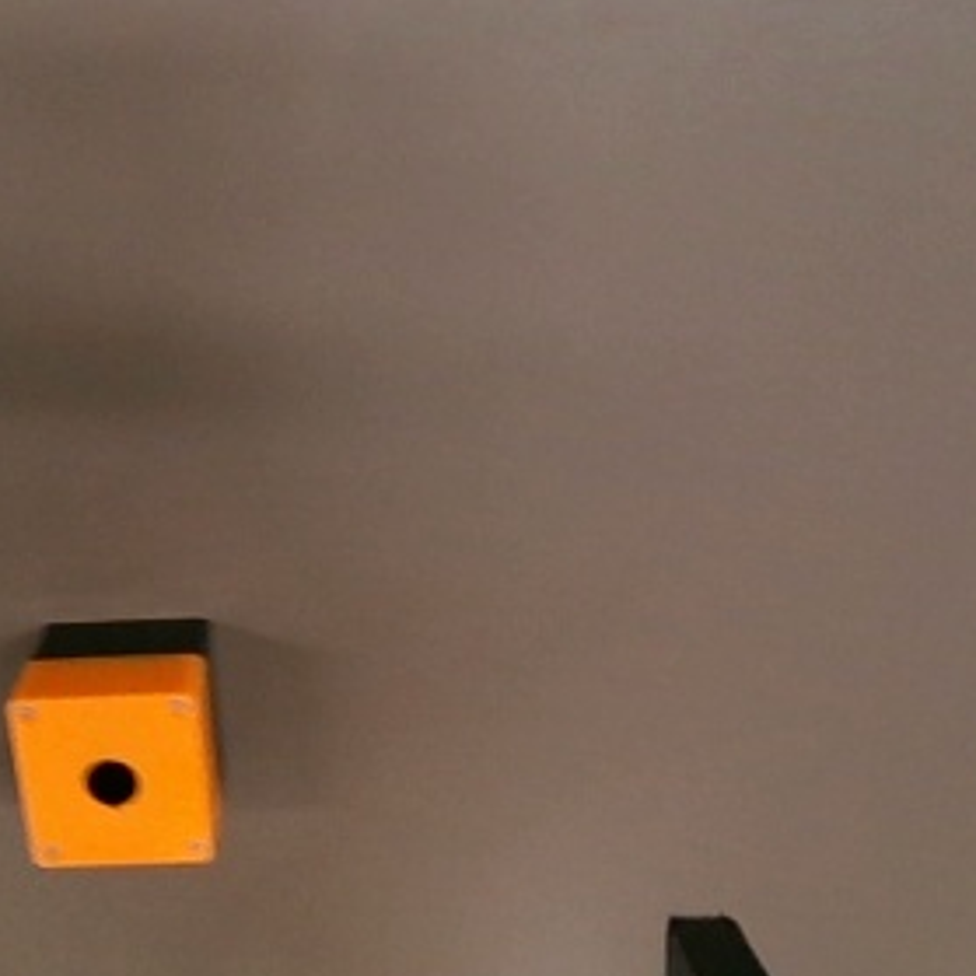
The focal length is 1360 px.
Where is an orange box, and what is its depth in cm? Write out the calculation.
Position in the image: (113, 736)
Edge pixels: (113, 624), (113, 865)
Size in pixels = 865 - 624 = 241 px
True size ≈ 9.8 cm
Distance from the camera = focal length × true size / size in pixels = 1360 × 9.8 / 241 = 55.3 cm
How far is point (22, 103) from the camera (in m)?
0.498
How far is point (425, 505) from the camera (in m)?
0.552
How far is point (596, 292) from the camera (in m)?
0.520
